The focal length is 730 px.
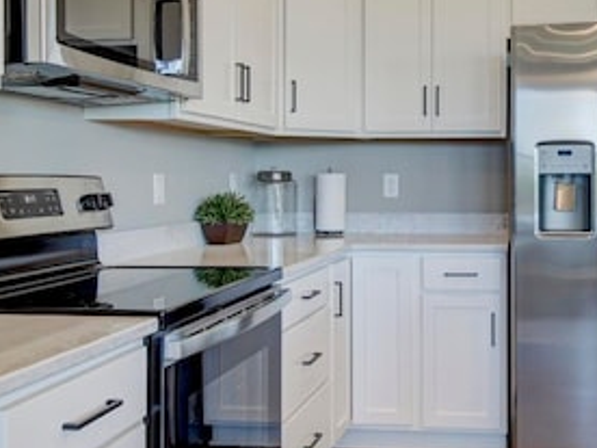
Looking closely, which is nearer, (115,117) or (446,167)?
(115,117)

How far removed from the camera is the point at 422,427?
311 cm

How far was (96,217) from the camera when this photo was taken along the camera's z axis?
233 centimetres

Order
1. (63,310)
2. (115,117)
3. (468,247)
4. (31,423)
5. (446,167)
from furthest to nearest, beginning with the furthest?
(446,167)
(468,247)
(115,117)
(63,310)
(31,423)

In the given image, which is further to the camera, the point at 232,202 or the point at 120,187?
the point at 232,202

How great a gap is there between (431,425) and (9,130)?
199 cm

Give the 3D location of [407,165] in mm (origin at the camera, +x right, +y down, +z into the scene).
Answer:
(555, -294, 3643)

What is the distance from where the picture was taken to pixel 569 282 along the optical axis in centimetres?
273

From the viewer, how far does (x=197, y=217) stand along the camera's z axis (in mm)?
3079

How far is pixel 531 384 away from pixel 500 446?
412 mm

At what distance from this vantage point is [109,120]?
2411 millimetres

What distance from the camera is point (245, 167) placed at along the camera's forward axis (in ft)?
11.9

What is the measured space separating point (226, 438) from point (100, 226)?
78cm

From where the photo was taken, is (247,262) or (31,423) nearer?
(31,423)

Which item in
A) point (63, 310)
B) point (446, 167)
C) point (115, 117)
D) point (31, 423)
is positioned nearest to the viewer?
point (31, 423)

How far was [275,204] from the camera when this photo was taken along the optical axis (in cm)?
366

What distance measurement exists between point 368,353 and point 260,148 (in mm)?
1204

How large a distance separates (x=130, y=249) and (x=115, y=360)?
3.98 ft

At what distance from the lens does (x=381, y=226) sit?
367 centimetres

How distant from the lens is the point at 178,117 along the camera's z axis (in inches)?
93.2

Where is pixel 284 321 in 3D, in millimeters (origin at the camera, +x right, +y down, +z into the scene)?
(-31, 304, 2386)

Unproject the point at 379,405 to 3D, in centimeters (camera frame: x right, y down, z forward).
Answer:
(36, 77, 316)

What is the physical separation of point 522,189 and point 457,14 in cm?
99
